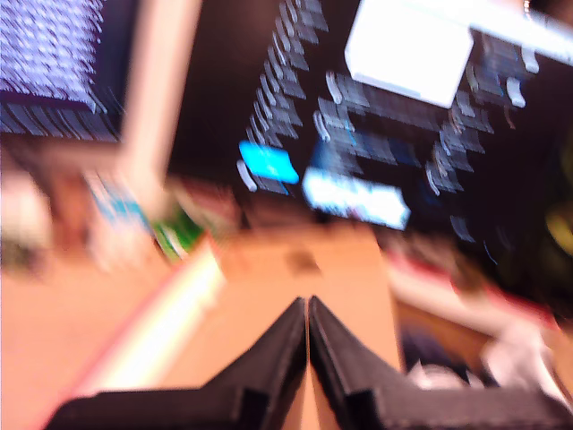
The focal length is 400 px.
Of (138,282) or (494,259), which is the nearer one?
(138,282)

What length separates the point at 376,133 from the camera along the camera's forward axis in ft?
1.739

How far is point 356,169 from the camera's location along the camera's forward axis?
542mm

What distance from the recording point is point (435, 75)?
51.9 centimetres

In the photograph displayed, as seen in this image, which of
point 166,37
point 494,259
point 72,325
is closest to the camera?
point 72,325

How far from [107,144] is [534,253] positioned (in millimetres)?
686

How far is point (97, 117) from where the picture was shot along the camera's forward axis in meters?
0.492

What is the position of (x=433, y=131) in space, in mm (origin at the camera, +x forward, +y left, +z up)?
(544, -183, 124)

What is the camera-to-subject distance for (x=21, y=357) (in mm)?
345

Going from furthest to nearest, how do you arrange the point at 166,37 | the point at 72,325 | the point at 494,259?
the point at 494,259, the point at 166,37, the point at 72,325

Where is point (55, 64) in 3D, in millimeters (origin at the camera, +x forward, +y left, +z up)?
(435, 257, 171)

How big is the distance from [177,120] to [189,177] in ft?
0.229

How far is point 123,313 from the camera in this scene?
433 mm

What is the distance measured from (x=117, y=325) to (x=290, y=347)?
1.222ft

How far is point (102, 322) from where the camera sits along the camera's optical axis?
41.1cm

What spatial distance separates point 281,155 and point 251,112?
0.213 ft

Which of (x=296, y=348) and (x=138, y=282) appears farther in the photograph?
(x=138, y=282)

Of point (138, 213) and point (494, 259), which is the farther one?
point (494, 259)

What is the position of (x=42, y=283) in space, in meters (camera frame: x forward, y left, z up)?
(0.435, 0.272, -0.064)

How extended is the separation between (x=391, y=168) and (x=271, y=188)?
16.6cm

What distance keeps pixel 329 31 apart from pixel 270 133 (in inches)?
5.37

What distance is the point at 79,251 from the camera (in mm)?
488

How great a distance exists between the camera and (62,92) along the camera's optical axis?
45.4 centimetres
